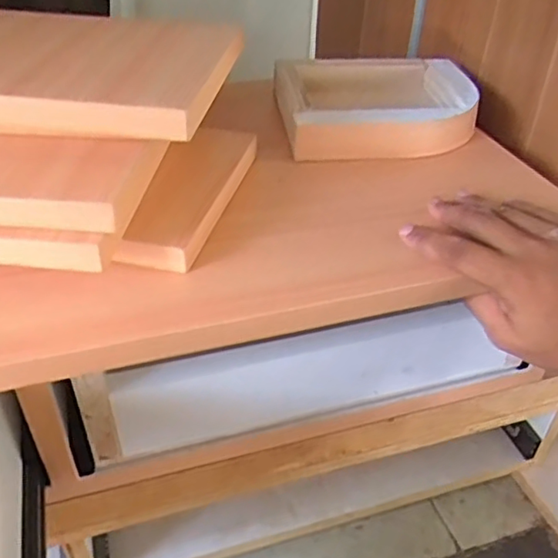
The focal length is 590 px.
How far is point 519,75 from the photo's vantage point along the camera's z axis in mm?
819

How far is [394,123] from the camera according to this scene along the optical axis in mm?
447

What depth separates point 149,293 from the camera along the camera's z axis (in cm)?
33.7

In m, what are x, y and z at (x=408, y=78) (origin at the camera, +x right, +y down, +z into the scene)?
(0.120, -0.187, 0.551)

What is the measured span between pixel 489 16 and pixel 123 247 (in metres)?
0.368

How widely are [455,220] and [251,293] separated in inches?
5.81

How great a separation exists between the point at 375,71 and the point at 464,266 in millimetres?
257

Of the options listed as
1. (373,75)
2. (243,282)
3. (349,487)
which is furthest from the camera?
(349,487)

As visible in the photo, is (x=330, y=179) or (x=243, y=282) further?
(x=330, y=179)

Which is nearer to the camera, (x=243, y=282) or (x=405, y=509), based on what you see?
(x=243, y=282)

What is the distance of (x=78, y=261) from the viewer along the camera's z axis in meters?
0.325

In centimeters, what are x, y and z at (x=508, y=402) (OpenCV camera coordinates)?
(21.3, 11.5, 55.2)

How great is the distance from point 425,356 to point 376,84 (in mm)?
261

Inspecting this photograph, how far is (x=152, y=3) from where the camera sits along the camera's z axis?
1.089m

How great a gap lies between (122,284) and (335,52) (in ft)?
2.243

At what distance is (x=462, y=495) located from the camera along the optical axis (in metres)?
0.680

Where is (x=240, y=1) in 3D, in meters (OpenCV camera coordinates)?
(-0.066, -0.481, 1.028)

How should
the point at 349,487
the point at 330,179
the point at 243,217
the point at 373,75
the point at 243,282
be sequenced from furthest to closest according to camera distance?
1. the point at 349,487
2. the point at 373,75
3. the point at 330,179
4. the point at 243,217
5. the point at 243,282

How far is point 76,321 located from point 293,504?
15.47 inches

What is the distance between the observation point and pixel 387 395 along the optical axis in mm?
461

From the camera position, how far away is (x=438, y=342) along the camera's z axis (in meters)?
0.434

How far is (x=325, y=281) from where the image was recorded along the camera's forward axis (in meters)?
0.359

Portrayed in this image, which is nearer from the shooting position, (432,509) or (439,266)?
(439,266)
